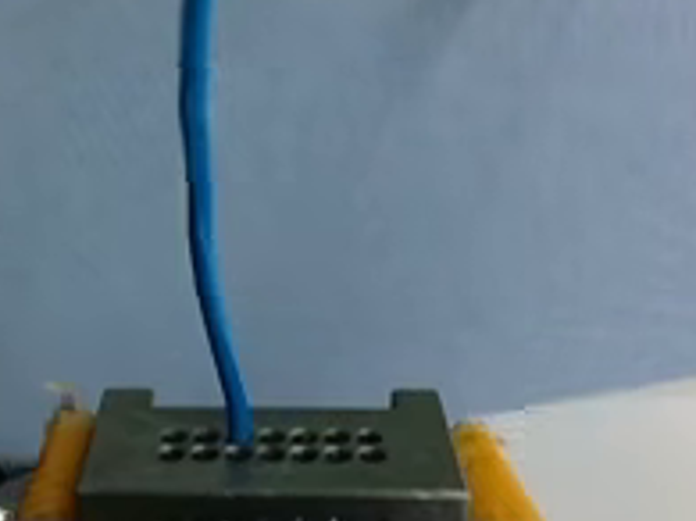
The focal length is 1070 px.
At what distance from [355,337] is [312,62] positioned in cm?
23.0

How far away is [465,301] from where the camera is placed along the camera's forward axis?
797mm

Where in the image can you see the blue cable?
(201, 162)

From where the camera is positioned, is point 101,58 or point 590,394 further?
point 590,394

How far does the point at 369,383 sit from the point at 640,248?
227 millimetres

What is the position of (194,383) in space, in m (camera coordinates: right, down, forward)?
(-0.123, 0.099, 0.850)

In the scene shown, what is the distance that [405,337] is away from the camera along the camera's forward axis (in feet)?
2.68

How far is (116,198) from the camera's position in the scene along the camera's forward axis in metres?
0.74

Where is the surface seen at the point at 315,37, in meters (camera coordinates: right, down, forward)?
(-0.020, -0.138, 0.671)

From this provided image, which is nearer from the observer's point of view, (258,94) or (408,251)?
(258,94)

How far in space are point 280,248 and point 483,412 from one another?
0.735 feet

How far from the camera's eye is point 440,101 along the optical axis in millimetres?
701

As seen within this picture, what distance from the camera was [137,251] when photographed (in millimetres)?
771

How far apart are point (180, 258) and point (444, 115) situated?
8.54 inches

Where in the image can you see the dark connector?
(265,469)

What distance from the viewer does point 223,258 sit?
0.78 metres

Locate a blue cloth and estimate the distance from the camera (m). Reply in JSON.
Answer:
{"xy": [494, 162], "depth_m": 0.727}

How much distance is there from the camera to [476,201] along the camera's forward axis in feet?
2.45

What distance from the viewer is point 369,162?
2.385 feet
